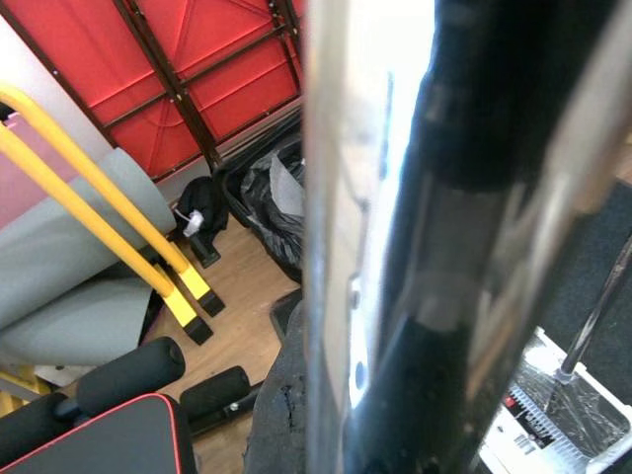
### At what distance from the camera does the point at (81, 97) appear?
1028 millimetres

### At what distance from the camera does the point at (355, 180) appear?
103 millimetres

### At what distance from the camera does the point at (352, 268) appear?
116 millimetres

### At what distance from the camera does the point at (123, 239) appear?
1041 millimetres

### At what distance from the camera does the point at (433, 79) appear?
84 millimetres

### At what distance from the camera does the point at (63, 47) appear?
961 millimetres

